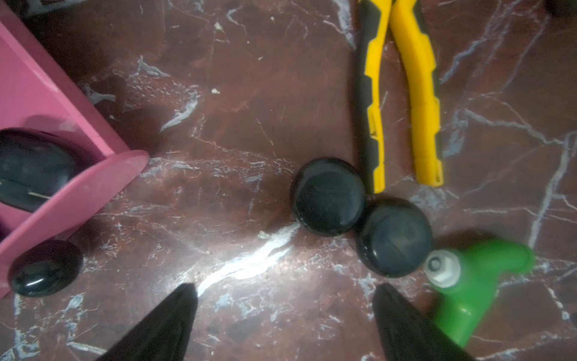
Q: How much should the end effector move right or left, up or down, and forward or back to get to the pliers at column 418, row 94? Measure in cm. Roughly is fine.
A: right 8 centimeters, up 7 centimeters and forward 7 centimeters
Q: In the gripper's own frame, what is the left/right and up/down move toward the round black case at column 329, row 195? Measure in cm. Roughly is fine.
A: right 3 centimeters and up 2 centimeters
Q: Give me the range from the camera to the round black case at column 329, row 195. Measure in cm. Roughly is fine.
A: about 13 centimeters
